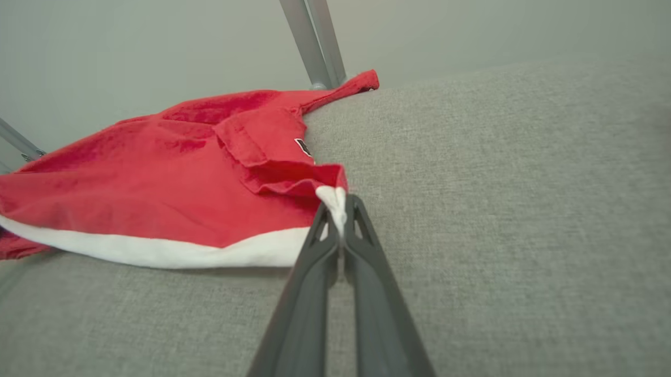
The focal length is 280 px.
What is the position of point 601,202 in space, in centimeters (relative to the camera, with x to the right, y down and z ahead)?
(11.7, 0.6, 11.9)

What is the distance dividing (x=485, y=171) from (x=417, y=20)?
1.274 ft

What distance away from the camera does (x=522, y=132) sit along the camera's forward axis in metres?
0.158

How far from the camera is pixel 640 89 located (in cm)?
15.8

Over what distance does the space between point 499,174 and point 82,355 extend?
23.5cm

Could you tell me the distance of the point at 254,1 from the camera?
1.493ft

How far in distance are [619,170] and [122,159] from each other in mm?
320

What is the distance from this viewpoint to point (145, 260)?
162 millimetres

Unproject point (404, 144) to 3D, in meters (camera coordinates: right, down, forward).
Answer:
(0.045, -0.028, 0.178)

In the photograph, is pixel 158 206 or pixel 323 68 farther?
pixel 323 68

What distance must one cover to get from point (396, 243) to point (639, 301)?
87 mm

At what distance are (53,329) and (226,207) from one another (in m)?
0.123

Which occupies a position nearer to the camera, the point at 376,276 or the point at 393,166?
the point at 376,276

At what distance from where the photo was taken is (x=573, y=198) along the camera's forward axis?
0.124 metres

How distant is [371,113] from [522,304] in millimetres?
156

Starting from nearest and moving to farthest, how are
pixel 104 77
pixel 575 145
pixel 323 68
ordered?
pixel 575 145 → pixel 323 68 → pixel 104 77

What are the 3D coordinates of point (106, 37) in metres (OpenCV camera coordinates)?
(-0.470, -0.312, 0.539)

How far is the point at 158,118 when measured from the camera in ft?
0.758

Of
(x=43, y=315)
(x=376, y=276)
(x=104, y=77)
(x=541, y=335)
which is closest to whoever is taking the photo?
(x=376, y=276)

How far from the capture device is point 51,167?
211 millimetres

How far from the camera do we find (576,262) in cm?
10.6

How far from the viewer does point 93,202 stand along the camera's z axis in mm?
185

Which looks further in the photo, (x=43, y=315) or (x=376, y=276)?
(x=43, y=315)
